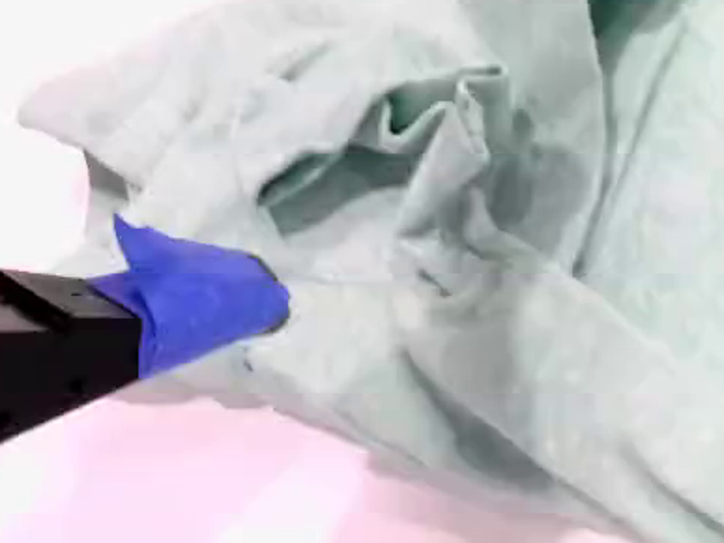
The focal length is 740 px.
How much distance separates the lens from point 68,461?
0.672 feet

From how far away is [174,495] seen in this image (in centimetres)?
17.8

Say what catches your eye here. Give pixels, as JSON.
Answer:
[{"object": "bunched tshirt", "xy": [547, 259]}]

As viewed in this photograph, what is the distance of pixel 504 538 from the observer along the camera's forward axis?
0.424 ft

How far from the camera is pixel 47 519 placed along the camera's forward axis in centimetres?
20.3

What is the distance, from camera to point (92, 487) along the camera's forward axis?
0.644ft

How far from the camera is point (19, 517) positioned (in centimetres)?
21.0

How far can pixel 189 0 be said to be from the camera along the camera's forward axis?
231mm
